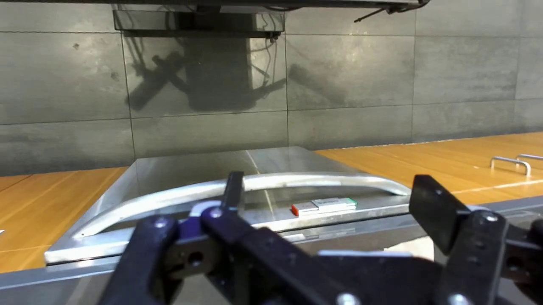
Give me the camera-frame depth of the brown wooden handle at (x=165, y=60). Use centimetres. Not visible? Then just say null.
null

